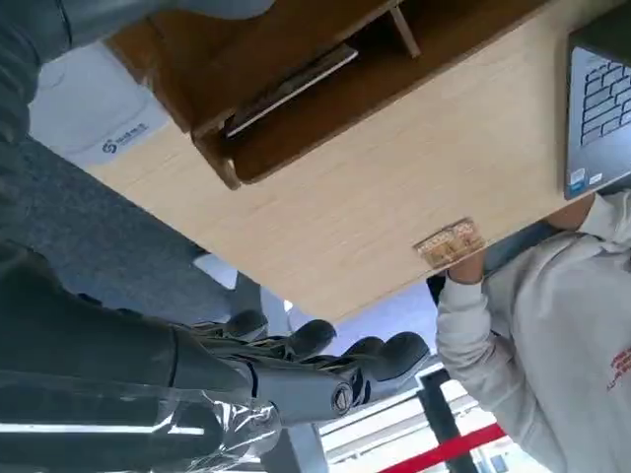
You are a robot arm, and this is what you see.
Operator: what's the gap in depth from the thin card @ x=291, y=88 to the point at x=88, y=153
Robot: 0.11 metres
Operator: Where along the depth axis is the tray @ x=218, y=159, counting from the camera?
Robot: 0.20 metres
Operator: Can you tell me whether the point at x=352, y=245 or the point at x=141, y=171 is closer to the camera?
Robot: The point at x=141, y=171
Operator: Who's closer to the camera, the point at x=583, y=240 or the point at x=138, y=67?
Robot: The point at x=138, y=67
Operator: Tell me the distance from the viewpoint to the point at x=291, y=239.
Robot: 0.47 metres
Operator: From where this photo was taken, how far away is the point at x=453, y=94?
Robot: 0.36 metres
